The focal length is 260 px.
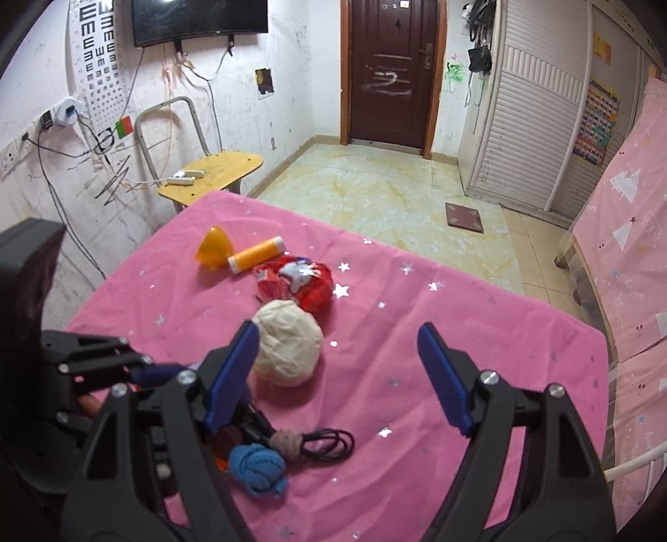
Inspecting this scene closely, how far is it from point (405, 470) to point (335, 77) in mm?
2542

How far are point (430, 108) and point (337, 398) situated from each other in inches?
94.02

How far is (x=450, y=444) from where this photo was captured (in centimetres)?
13.1

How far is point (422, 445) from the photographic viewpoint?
133mm

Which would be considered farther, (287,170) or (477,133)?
(287,170)

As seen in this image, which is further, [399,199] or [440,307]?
[399,199]

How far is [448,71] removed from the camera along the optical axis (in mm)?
1557

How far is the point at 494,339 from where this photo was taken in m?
0.185

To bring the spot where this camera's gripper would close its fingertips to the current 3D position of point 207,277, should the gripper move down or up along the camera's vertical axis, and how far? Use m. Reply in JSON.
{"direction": "up", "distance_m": 0.022}

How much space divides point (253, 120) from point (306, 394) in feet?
5.484

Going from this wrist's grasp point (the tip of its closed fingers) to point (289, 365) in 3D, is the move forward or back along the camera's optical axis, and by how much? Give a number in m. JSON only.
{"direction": "forward", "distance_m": 0.024}

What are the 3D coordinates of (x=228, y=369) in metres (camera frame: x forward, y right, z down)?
(0.078, -0.038, 0.037)

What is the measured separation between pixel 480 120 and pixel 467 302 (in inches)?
70.25

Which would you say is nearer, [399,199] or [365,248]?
[365,248]

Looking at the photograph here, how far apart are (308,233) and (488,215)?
5.720ft

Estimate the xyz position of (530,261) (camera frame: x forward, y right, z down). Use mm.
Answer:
(1282, 1201, -12)

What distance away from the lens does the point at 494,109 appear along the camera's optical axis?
4.014ft

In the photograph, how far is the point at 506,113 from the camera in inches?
47.43

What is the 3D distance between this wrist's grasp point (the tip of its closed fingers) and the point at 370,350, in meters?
0.067

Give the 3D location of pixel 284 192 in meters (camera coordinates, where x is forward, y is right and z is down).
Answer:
(1.742, -0.381, -0.496)

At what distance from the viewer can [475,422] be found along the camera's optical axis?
0.184 ft

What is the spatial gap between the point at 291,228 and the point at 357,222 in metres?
1.248

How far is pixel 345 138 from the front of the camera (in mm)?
2302

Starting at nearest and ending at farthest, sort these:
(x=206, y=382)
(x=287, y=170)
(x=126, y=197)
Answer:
1. (x=206, y=382)
2. (x=126, y=197)
3. (x=287, y=170)

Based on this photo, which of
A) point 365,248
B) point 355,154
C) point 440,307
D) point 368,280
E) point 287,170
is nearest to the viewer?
point 440,307

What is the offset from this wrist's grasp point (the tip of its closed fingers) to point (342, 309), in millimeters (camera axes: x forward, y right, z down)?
(81, 2, 2)

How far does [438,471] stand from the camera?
4.66 inches
